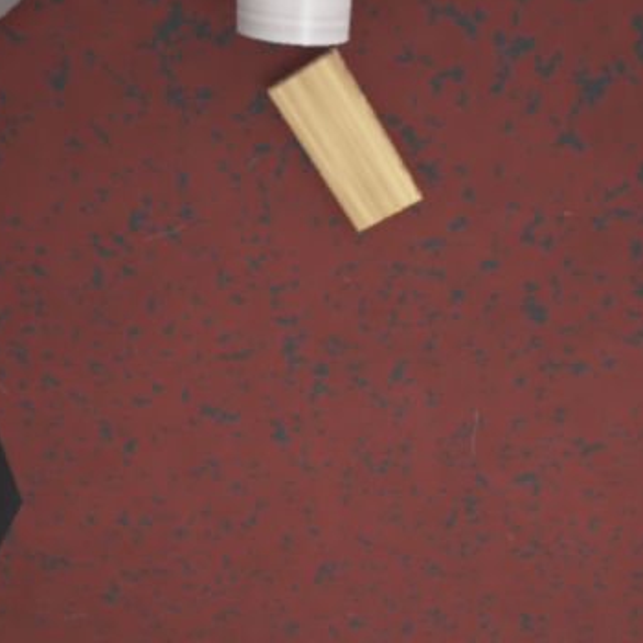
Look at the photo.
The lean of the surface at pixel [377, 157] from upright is 90 deg.
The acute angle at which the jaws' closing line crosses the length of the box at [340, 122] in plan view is 58 deg.
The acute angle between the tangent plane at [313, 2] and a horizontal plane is 25 deg.
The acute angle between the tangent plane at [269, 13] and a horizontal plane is 18 deg.
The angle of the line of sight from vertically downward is 32 deg.
